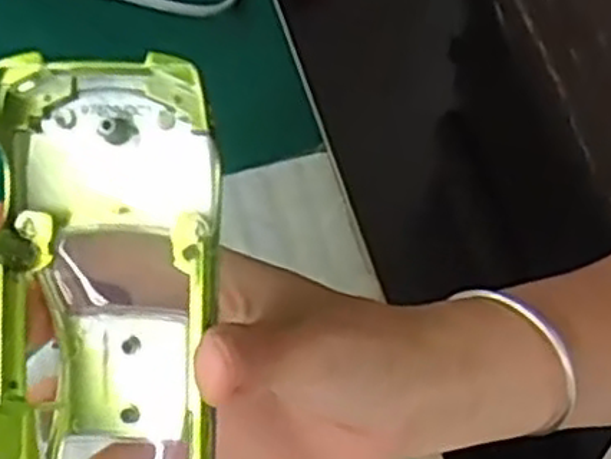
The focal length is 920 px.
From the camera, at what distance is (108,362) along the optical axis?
0.237 m

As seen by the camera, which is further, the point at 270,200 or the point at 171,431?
the point at 270,200

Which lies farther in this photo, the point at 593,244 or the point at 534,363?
the point at 593,244

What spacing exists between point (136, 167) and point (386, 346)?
8.2 centimetres

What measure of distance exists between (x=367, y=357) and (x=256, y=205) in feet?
0.431

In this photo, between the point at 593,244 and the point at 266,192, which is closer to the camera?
the point at 266,192

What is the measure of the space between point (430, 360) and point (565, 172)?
2.133 feet

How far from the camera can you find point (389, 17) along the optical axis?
1.524 metres

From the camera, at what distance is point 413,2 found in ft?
4.980

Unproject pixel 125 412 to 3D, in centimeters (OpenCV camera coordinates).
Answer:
(-4.7, 4.8, 23.5)

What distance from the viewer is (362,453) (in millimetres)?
267

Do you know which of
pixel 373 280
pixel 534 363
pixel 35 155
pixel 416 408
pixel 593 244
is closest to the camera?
pixel 35 155

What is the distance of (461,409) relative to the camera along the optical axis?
282mm

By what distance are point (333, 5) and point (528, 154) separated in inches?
25.44

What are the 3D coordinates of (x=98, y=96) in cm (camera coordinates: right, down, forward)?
(-5.0, -3.1, 22.3)

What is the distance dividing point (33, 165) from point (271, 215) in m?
0.143

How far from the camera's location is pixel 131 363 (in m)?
0.237

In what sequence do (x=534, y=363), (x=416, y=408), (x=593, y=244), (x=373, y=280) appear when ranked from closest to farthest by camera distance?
(x=416, y=408)
(x=534, y=363)
(x=373, y=280)
(x=593, y=244)

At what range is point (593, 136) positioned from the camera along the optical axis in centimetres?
81.1

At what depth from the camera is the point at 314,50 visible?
1515 millimetres

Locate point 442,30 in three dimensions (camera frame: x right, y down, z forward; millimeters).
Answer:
(223, -320, 1532)

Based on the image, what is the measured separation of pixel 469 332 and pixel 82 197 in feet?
0.414

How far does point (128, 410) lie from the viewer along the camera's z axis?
9.26 inches
